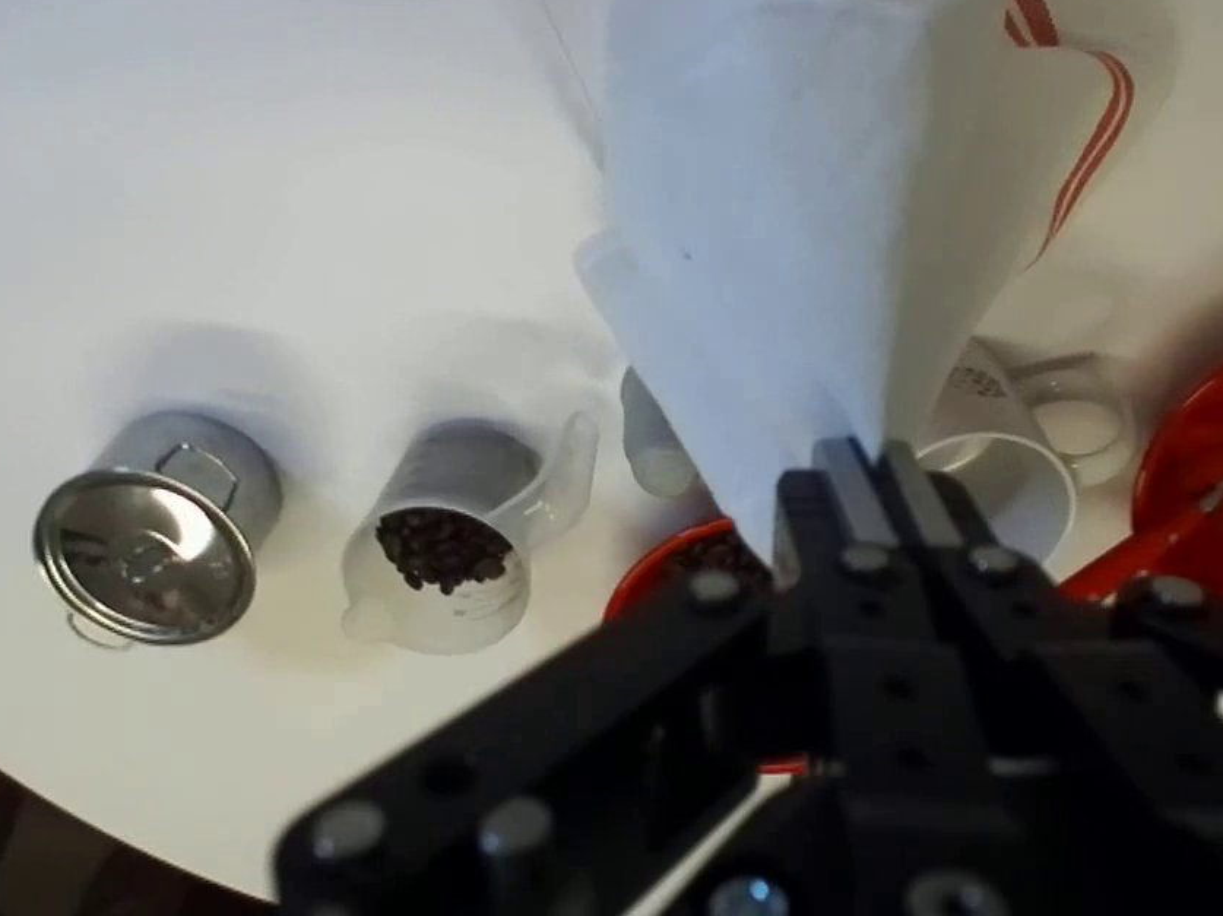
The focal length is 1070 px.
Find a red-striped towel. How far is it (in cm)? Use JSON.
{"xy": [778, 171], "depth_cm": 17.2}
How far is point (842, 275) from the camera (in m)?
0.167
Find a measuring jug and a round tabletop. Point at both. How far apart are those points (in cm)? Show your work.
Measuring jug: at (463, 472), depth ≈ 48.7 cm
Round tabletop: at (21, 228), depth ≈ 48.2 cm
Gap across the image ≈ 22.6 cm
Depth gap = 48.7 − 48.2 = 0.5 cm
Straight-line distance = √(gap across the image² + depth gap²) = √(22.6² + 0.5²) = 22.6 cm
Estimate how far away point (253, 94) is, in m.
0.453
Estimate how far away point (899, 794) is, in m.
0.085
